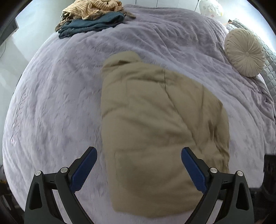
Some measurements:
- From this vantage point, how far off is the lilac bedspread seen at (56, 106), in meters? Tell me briefly.
- Depth: 0.254 m.
- Compute the depth of pixel (159, 139) in camera coordinates. Use meters. Tell me briefly.
- 0.150 m.
- From where this photo was taken, how far away is pixel (53, 139), in meters? Tell me briefly.
- Depth: 0.228 m.
- Estimate, in the real 3D scene, the distance from the lilac bedspread seen at (56, 106) to pixel (53, 139). Use meters. Answer in a sentence.
- They're about 0.097 m apart.
